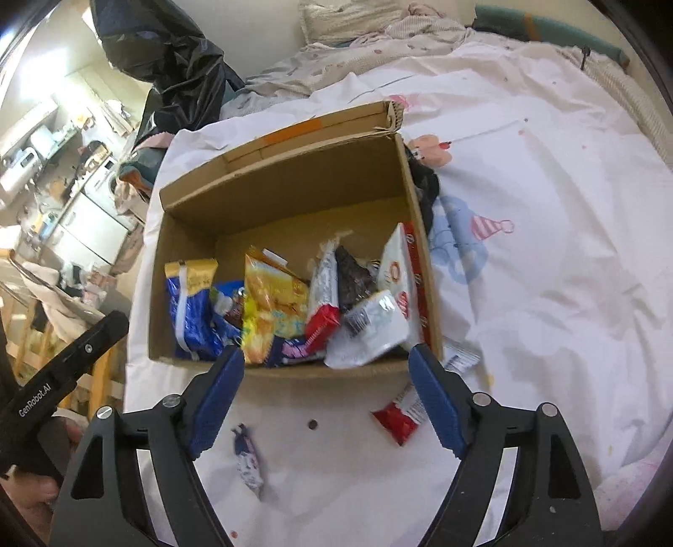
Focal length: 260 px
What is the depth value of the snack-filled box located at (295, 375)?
The depth at the snack-filled box located at (295, 375) is 17.4 cm.

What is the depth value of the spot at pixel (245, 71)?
The depth at the spot at pixel (245, 71) is 109.0 cm.

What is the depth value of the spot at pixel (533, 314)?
The depth at the spot at pixel (533, 314) is 18.4 cm.

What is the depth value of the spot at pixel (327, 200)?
The depth at the spot at pixel (327, 200) is 28.6 cm.

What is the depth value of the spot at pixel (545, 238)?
The depth at the spot at pixel (545, 238) is 20.0 cm.

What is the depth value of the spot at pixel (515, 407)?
The depth at the spot at pixel (515, 407) is 15.4 cm.

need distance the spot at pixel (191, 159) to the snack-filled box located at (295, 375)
The estimated distance from the snack-filled box located at (295, 375) to the spot at pixel (191, 159) is 60.0 cm.

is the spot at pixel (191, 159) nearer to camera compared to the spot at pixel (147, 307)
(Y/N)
N

